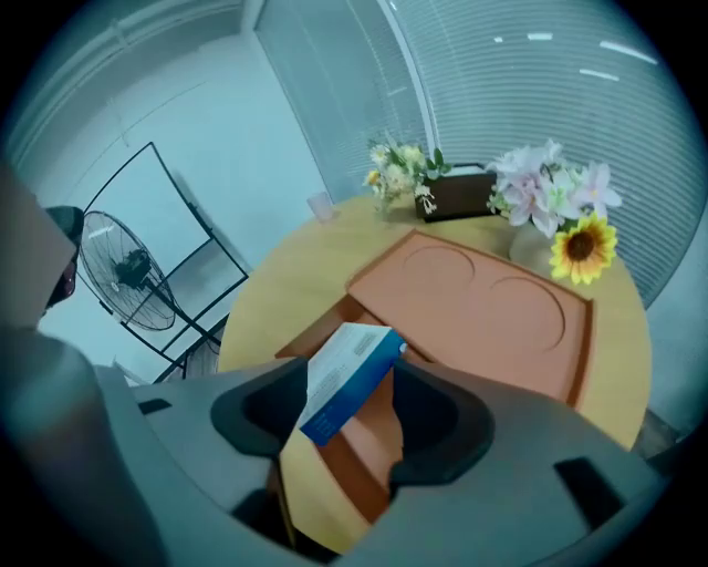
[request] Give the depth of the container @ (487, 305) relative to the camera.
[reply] The depth is 13.5cm.
